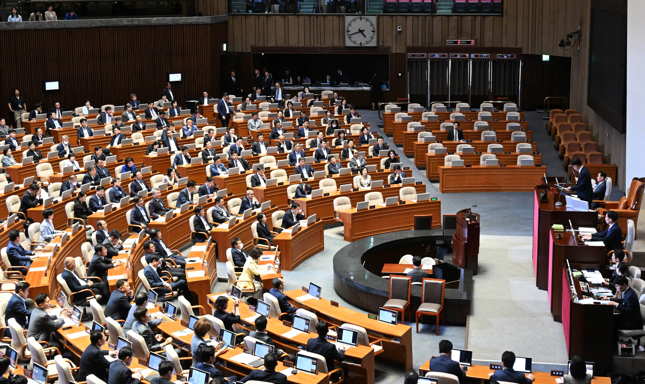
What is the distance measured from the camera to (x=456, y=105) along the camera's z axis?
2948 cm

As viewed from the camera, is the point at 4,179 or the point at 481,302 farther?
the point at 4,179

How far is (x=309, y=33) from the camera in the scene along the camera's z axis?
108 ft

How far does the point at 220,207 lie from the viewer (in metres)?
16.7

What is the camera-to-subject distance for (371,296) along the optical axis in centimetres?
1375

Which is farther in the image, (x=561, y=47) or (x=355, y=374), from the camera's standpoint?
(x=561, y=47)

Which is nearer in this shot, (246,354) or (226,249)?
(246,354)

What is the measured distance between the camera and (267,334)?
10.8 m

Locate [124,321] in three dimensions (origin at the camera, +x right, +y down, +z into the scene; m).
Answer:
(-2.64, 1.72, 11.48)

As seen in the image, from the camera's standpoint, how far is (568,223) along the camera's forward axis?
13.5m

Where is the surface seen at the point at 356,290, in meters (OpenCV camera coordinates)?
(0.57, 1.62, 14.03)

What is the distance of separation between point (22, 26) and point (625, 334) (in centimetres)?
2160

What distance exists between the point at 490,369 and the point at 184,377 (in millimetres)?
3576

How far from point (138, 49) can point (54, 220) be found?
47.3 feet

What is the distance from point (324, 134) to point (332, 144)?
170cm

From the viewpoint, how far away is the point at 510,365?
9.13 metres

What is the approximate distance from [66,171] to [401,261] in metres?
8.15

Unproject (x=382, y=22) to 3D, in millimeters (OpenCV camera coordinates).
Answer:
(2295, -6464, 32801)

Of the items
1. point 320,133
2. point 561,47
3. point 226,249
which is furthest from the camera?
point 561,47

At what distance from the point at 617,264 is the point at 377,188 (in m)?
8.05

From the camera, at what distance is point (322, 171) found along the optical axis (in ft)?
69.0

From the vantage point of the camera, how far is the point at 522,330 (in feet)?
39.6

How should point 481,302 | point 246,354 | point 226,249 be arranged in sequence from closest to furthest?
point 246,354 → point 481,302 → point 226,249
